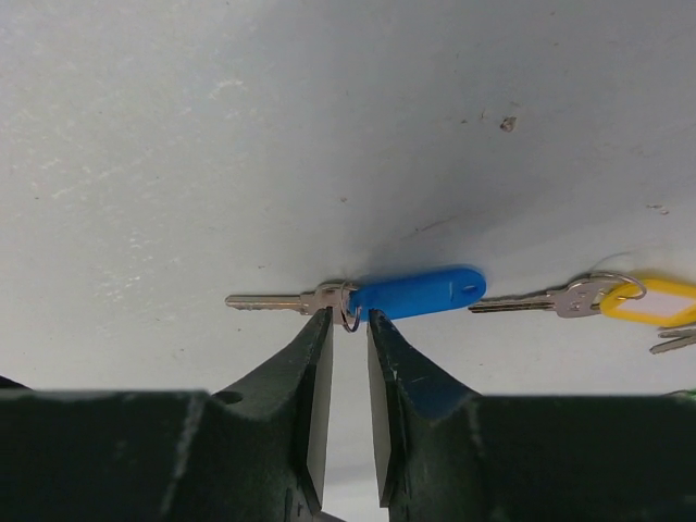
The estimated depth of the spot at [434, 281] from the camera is 0.14 m.
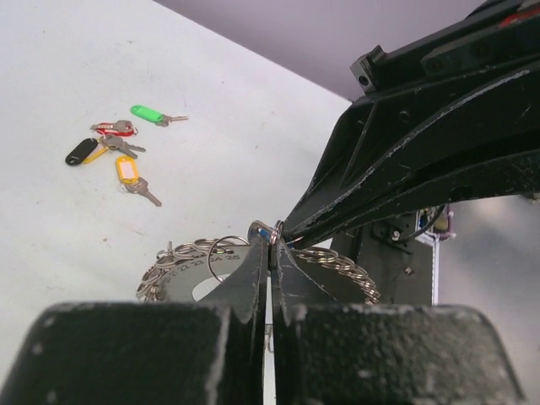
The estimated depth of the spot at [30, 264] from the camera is 0.33 m.
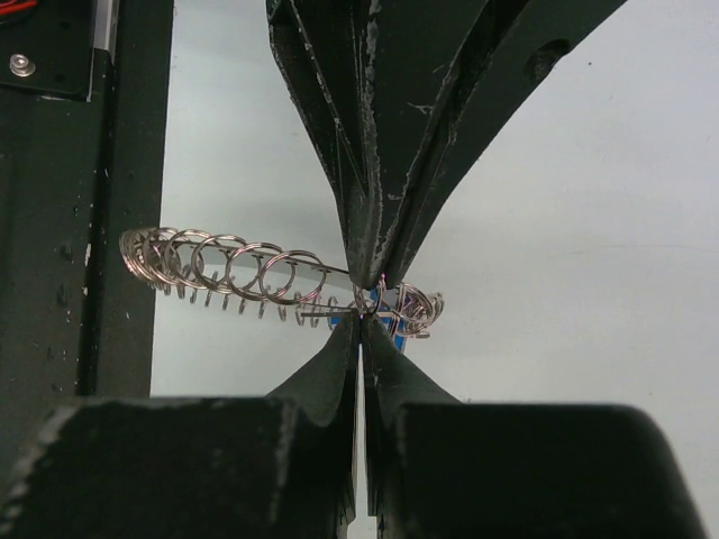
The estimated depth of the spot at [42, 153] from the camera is 0.29 m.
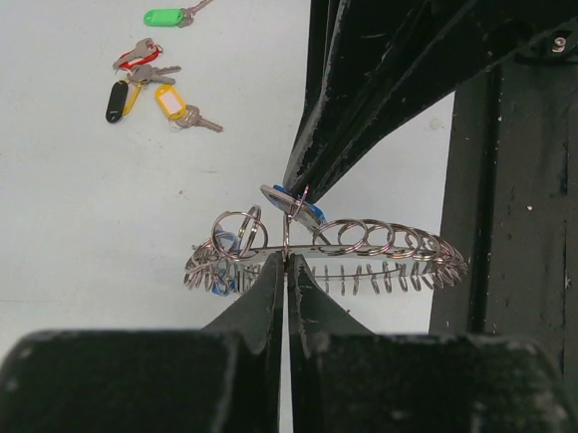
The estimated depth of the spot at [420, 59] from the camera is 0.09 m.
